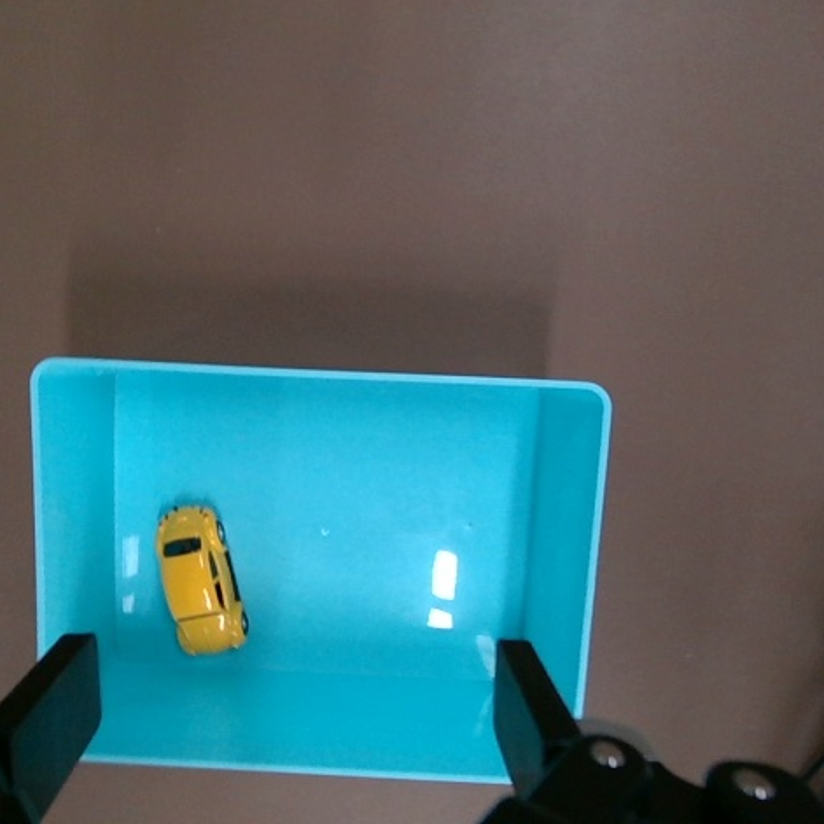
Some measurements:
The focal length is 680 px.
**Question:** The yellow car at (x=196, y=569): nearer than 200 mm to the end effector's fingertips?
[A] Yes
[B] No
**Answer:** [B] No

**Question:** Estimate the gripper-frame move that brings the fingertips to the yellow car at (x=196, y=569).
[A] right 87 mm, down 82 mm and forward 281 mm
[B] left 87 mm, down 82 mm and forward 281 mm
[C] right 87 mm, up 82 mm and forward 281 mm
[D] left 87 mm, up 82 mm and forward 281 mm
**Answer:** [B] left 87 mm, down 82 mm and forward 281 mm

